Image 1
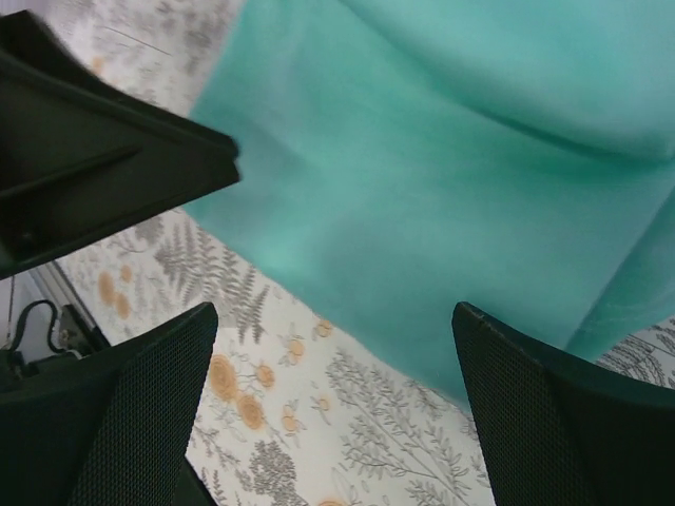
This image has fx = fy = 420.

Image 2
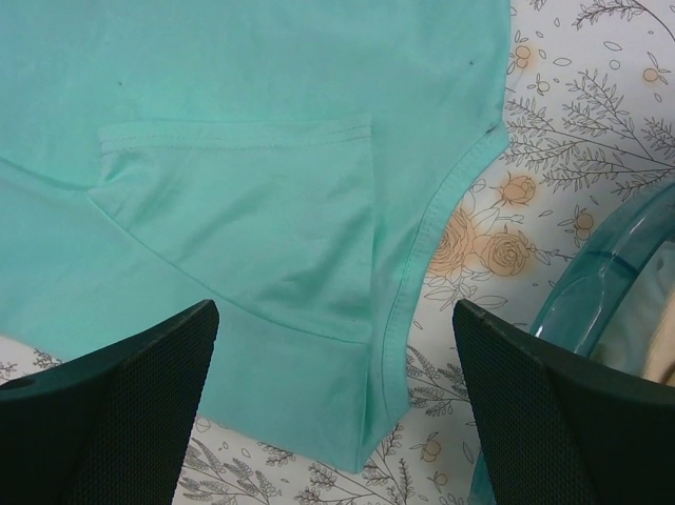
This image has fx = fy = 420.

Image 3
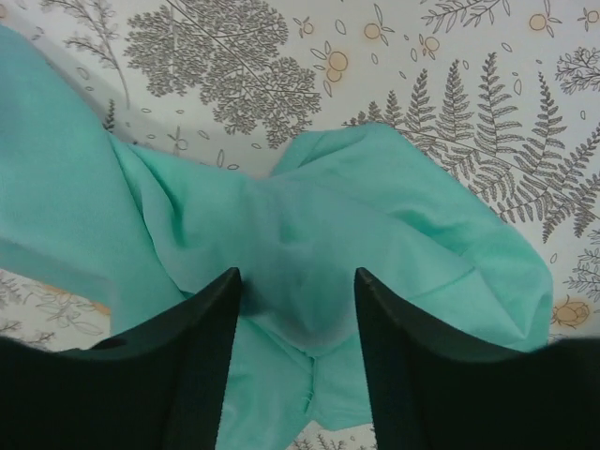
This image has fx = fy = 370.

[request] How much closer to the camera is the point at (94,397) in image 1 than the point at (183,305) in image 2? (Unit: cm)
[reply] 17.7 cm
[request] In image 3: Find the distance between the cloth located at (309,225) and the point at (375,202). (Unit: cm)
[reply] ~4.7 cm
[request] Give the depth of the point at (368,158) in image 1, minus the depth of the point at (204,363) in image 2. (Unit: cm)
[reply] 7.7 cm
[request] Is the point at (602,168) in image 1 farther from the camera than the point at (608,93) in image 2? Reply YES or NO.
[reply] NO
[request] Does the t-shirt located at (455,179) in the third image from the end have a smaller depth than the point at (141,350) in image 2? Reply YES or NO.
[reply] NO
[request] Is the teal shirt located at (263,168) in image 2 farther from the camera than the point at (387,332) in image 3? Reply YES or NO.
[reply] YES
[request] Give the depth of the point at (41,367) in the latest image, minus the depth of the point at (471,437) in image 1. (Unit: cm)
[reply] -17.8 cm
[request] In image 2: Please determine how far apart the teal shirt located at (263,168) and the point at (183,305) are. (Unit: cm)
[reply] ~9.6 cm
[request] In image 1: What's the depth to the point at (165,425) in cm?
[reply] ~10.4 cm
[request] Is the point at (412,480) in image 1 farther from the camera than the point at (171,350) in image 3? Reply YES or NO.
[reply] YES
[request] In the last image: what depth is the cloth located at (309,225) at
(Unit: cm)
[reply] ~18.8 cm
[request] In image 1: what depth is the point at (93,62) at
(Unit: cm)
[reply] ~43.4 cm
